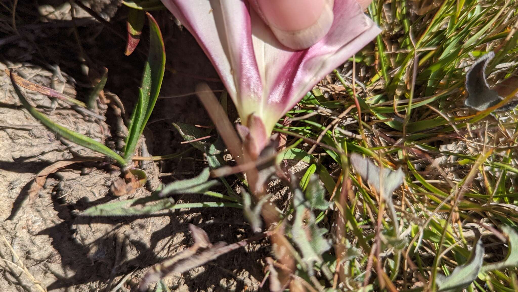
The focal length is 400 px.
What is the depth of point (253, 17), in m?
0.121
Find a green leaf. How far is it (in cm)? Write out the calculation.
Location: (148, 208)
Edges: (81, 214), (240, 203)
Span in pixels = √((240 − 81)² + (214 − 203)²) = 159 px
Actual span ≈ 4.7 cm
Depth = focal length × actual span / span in pixels = 400 × 4.7 / 159 = 11.8 cm
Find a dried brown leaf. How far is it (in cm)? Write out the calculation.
Location: (43, 89)
Edges: (4, 70), (85, 106)
Span in pixels = √((85 − 4)² + (106 − 70)²) = 89 px
Actual span ≈ 2.9 cm
Depth = focal length × actual span / span in pixels = 400 × 2.9 / 89 = 13.0 cm
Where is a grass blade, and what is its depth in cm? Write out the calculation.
Location: (67, 131)
Edges: (11, 81), (123, 165)
Span in pixels = √((123 − 11)² + (165 − 81)²) = 140 px
Actual span ≈ 3.9 cm
Depth = focal length × actual span / span in pixels = 400 × 3.9 / 140 = 11.1 cm
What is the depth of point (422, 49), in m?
0.148
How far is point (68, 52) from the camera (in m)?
0.146
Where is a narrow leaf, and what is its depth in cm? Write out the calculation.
Location: (147, 87)
Edges: (128, 161), (154, 18)
Span in pixels = √((154 − 128)² + (161 − 18)²) = 145 px
Actual span ≈ 4.4 cm
Depth = focal length × actual span / span in pixels = 400 × 4.4 / 145 = 12.1 cm
